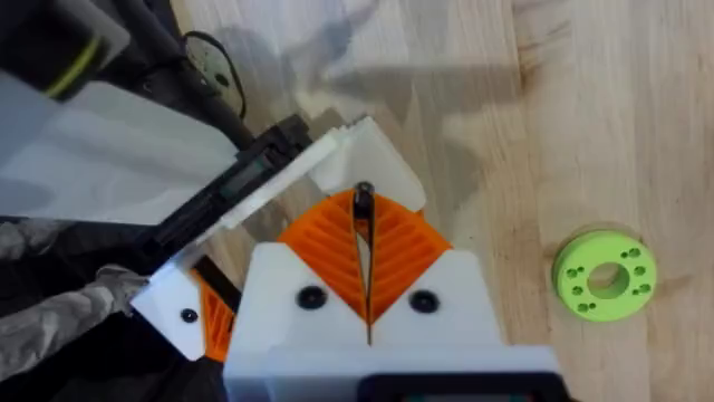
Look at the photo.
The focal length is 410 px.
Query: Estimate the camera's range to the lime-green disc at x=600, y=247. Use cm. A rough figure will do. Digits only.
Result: 37
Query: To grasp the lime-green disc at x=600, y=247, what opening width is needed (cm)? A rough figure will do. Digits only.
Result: 9
